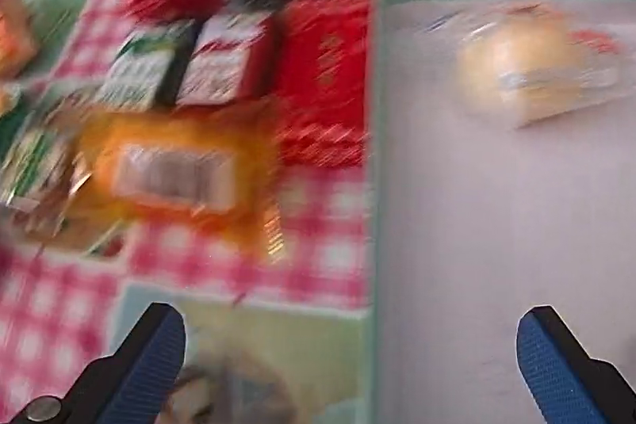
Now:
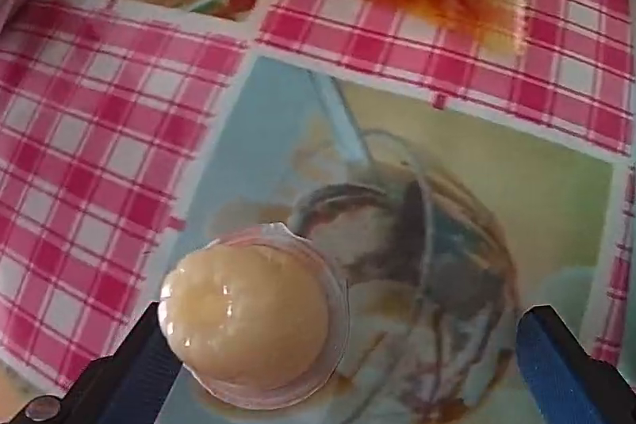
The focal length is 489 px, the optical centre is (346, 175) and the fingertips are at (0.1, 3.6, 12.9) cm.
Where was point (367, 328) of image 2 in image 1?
out of view
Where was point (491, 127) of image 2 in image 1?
[272, 312]
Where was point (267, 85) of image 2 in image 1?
[136, 303]
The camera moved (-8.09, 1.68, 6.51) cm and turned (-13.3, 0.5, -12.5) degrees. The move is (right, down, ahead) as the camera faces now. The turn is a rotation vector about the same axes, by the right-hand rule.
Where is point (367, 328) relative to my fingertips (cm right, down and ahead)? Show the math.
Same point in image 1: out of view, so can't triangulate
Depth by eye ≈ 12.2 cm
Right of the camera ≈ 0.5 cm
Down from the camera ≈ 4.0 cm
Offset = (right, down, depth) − fingertips = (0.5, 4.0, 12.2) − (0.1, 3.6, 12.9) = (0.4, 0.4, -0.7) cm
Between the fingers? yes
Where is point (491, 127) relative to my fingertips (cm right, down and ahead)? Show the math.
Same point in image 1: (272, 312)
Lens distortion: small
Without the rotation = (272, 312) rotated by (13.3, -0.5, 12.5) degrees = (255, 177)
Disparity in x = 255 − 491 = -236 px
Pixels from centre = 255 − 346 = -91 px
Depth = (focal length × move right − pixels from centre × move ahead) ÷ disparity = (489 × (-8.09) − (-91) × 6.51) ÷ (-236) = (-3956.01 − (-592.41)) ÷ (-236) = -3363.6 ÷ (-236) = 14.3 cm
Right of the camera ≈ 4.4 cm
Down from the camera ≈ -1.4 cm
Offset = (right, down, depth) − fingertips = (4.4, -1.4, 14.3) − (0.1, 3.6, 12.9) = (4.3, -5.0, 1.4) cm
Between the fingers? no
